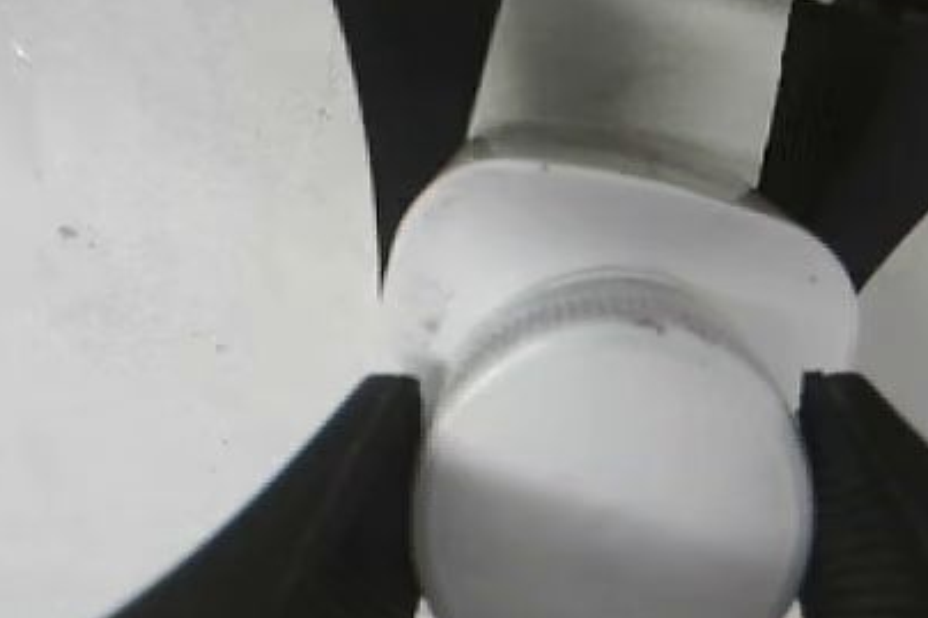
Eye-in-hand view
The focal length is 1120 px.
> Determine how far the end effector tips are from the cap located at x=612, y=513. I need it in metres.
0.022 metres
